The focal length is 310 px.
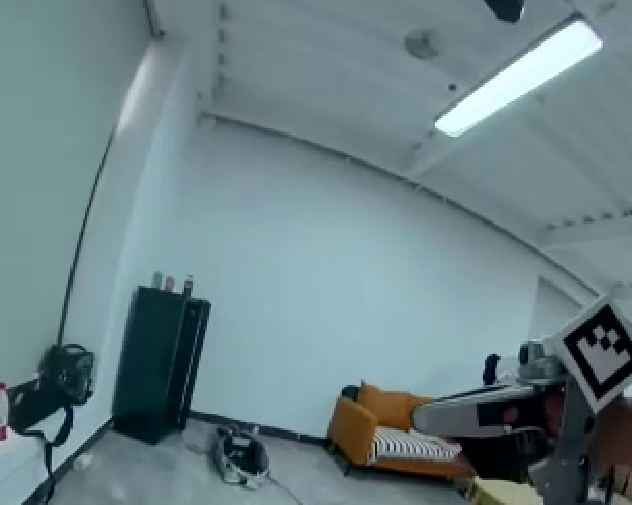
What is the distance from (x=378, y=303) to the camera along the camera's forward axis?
121.08 inches

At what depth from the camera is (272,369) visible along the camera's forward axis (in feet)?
8.833

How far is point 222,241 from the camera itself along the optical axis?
109.07 inches

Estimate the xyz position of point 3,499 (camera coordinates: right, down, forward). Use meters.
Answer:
(-1.047, 0.776, 0.483)

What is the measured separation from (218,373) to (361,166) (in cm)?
242.1

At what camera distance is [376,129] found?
2965 mm

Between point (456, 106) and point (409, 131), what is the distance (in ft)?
2.688

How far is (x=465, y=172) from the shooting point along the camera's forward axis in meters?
3.238

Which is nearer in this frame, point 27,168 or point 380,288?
point 27,168

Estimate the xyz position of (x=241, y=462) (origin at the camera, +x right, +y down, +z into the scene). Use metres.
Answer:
(-0.446, 1.373, 1.704)

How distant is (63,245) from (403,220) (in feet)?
9.551

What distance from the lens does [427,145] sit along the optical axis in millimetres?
2917

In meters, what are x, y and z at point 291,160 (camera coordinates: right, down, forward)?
(-0.213, -0.873, 3.072)

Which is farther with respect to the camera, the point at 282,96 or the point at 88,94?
the point at 282,96

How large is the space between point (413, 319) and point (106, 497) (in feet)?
9.809

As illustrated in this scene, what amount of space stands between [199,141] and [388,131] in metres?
1.673

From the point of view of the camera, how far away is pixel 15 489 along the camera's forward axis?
0.562m

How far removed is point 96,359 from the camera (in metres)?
1.375

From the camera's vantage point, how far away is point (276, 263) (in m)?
2.868

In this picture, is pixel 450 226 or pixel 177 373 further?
pixel 450 226

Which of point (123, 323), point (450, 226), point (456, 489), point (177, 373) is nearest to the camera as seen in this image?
point (123, 323)

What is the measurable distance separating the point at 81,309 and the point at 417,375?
303.4cm

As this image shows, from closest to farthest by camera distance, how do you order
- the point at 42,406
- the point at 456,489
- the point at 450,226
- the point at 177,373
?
1. the point at 42,406
2. the point at 177,373
3. the point at 456,489
4. the point at 450,226
